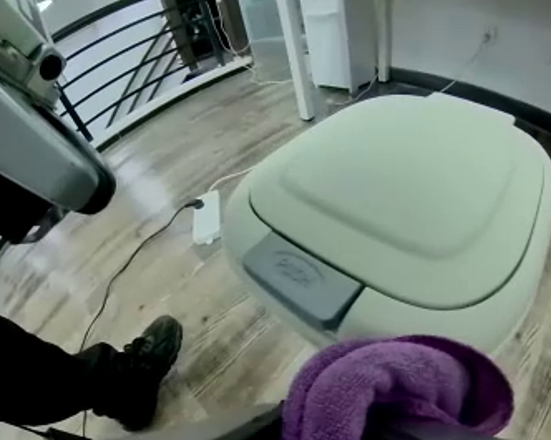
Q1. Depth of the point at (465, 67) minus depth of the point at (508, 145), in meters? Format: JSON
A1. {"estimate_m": 0.906}

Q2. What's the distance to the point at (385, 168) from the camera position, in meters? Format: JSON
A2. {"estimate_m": 0.162}

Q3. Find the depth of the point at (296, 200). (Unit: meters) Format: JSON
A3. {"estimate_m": 0.161}

